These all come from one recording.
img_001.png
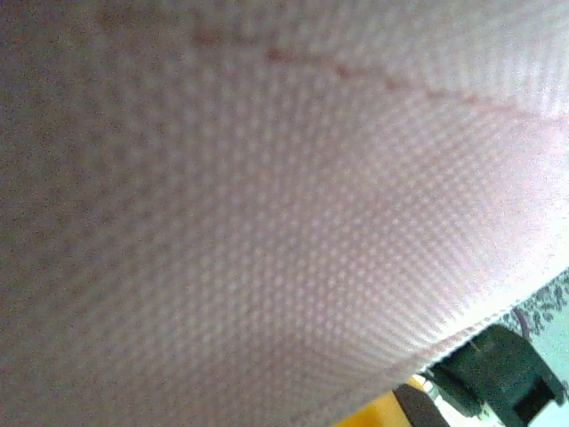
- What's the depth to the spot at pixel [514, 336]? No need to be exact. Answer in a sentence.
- The z-distance from the camera to the spot at pixel [514, 336] is 13 in.
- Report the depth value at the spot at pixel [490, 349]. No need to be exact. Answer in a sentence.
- The distance between the lens and the spot at pixel [490, 349] is 13 in.
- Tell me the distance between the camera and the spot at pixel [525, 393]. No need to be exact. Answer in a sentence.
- The spot at pixel [525, 393] sits 12 in from the camera.
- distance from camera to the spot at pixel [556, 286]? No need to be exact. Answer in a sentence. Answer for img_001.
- The distance between the lens and the spot at pixel [556, 286] is 22 in.
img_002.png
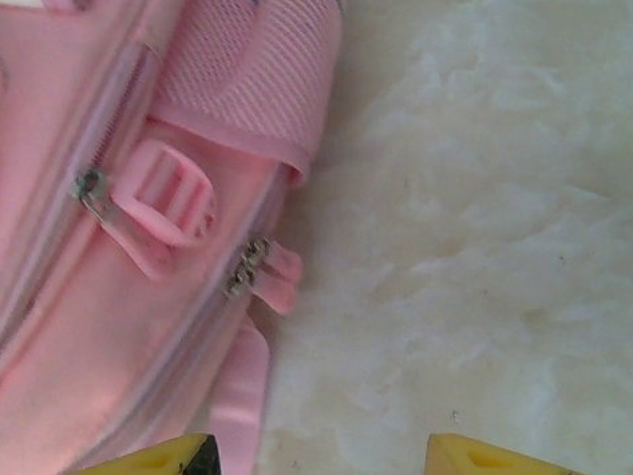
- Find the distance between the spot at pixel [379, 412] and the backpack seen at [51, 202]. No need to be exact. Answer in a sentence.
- The vector from the spot at pixel [379, 412] to the backpack seen at [51, 202] has a length of 6 in.
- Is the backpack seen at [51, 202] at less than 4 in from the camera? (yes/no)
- No
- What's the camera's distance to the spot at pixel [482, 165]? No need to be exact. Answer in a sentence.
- By my estimate, the spot at pixel [482, 165] is 11 in from the camera.
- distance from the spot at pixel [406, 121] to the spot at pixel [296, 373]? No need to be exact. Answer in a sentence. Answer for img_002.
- The direct distance between the spot at pixel [406, 121] and the spot at pixel [296, 373] works out to 6 in.
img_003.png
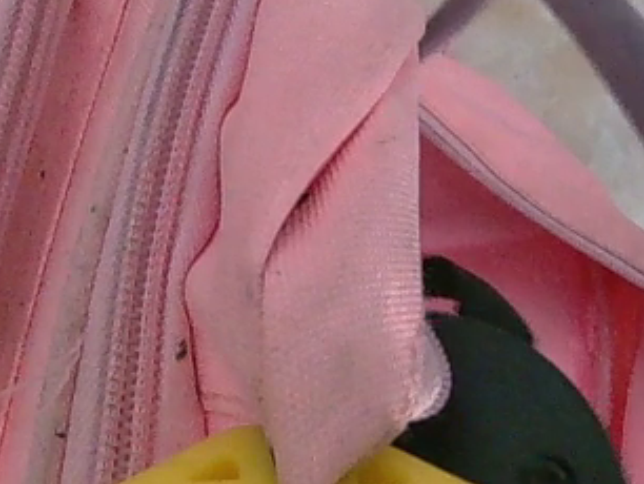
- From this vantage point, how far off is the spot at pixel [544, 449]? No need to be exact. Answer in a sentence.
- The distance from the camera to the spot at pixel [544, 449] comes out to 5 in.
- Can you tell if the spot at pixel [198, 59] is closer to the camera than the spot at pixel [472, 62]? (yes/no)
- Yes
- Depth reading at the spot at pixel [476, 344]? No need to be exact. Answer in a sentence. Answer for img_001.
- By my estimate, the spot at pixel [476, 344] is 13 in from the camera.
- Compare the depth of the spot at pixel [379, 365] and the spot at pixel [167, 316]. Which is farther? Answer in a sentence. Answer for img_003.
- Of the spot at pixel [379, 365] and the spot at pixel [167, 316], the one sitting further away is the spot at pixel [167, 316].
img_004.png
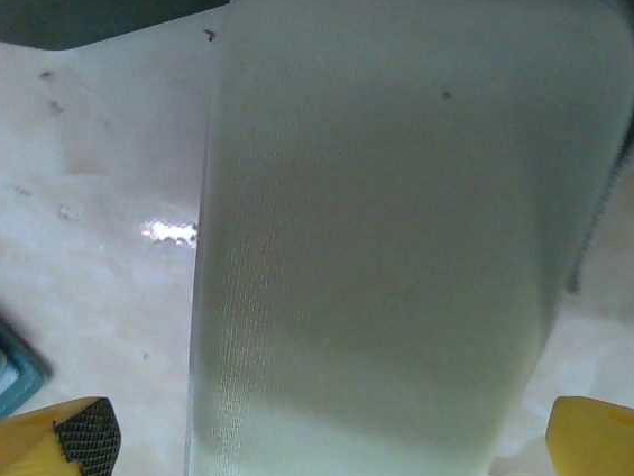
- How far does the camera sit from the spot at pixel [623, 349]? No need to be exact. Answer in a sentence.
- From the lens, the spot at pixel [623, 349] is about 5 in away.
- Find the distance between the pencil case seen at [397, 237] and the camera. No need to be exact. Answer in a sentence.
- Looking through the camera, the pencil case seen at [397, 237] is about 3 in away.
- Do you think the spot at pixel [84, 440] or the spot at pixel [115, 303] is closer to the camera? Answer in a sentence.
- Of the spot at pixel [115, 303] and the spot at pixel [84, 440], the one nearer the lens is the spot at pixel [84, 440].
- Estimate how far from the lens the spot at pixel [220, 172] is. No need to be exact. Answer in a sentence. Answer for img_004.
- The z-distance from the camera to the spot at pixel [220, 172] is 3 in.
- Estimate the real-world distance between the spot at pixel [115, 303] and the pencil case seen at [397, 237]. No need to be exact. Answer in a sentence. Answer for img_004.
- The distance separating the spot at pixel [115, 303] and the pencil case seen at [397, 237] is roughly 4 in.
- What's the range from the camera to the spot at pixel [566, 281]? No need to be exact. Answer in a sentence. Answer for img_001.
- By my estimate, the spot at pixel [566, 281] is 22 in from the camera.
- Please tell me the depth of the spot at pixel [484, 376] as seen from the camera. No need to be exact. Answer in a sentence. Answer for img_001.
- The z-distance from the camera to the spot at pixel [484, 376] is 12 in.
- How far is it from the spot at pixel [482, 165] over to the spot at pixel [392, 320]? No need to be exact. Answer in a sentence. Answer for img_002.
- The spot at pixel [482, 165] and the spot at pixel [392, 320] are 4 in apart.
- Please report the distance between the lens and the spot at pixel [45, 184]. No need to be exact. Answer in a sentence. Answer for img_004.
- The distance from the camera to the spot at pixel [45, 184] is 5 in.
